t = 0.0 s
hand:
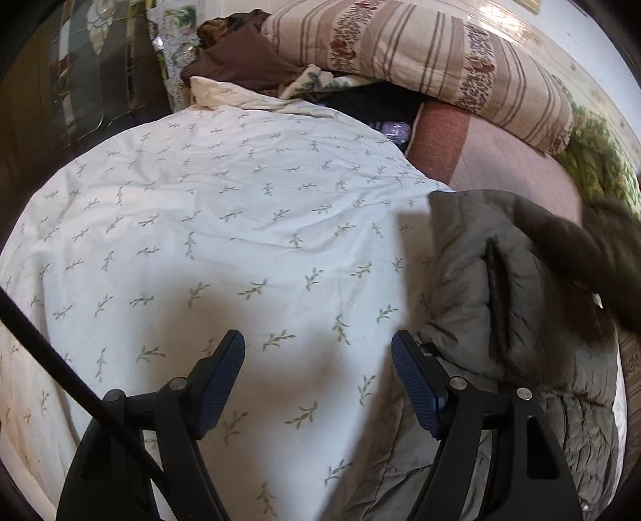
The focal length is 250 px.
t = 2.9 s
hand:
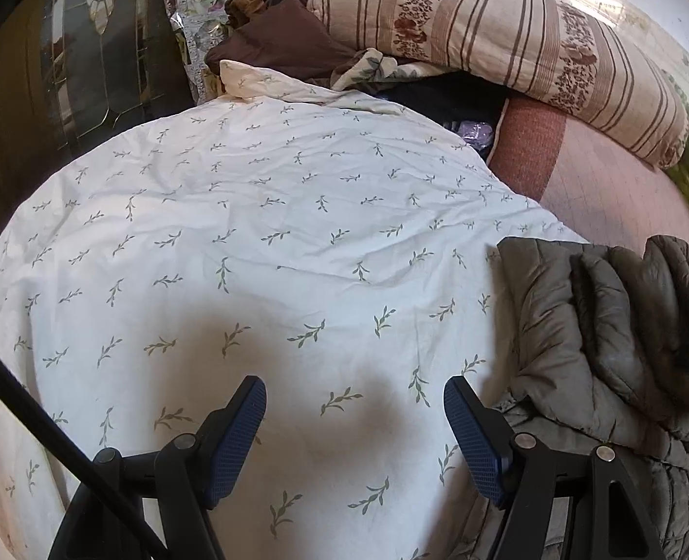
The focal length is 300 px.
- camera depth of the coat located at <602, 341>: 150 millimeters
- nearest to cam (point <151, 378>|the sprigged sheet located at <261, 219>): point <151, 378>
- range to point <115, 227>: 225 millimeters
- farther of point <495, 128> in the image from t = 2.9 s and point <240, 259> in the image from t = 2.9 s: point <495, 128> in the image from t = 2.9 s
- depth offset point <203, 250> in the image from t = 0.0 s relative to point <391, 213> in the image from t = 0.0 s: -104 millimeters
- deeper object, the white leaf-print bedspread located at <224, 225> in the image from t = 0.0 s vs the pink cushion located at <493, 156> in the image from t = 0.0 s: the pink cushion
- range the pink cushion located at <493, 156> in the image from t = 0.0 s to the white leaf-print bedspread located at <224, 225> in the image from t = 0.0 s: 522 millimeters
